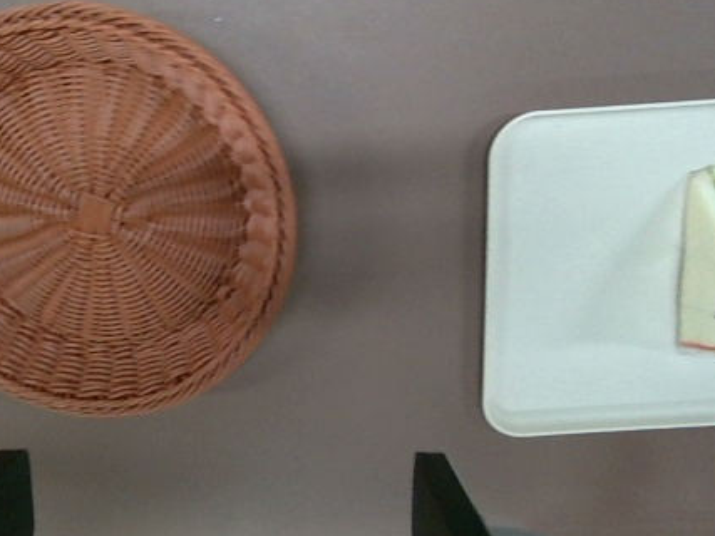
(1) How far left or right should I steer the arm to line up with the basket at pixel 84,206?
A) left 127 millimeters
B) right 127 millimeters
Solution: A
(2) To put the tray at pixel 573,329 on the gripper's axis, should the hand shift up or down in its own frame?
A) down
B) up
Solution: A
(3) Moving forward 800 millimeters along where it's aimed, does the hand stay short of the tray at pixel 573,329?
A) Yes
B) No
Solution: B
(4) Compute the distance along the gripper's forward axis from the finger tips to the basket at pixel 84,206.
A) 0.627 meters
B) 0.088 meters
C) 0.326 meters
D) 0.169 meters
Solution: C
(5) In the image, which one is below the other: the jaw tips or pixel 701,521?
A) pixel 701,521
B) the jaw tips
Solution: A
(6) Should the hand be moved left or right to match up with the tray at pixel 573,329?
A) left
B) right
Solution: B
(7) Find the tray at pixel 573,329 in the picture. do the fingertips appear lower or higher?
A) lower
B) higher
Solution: A
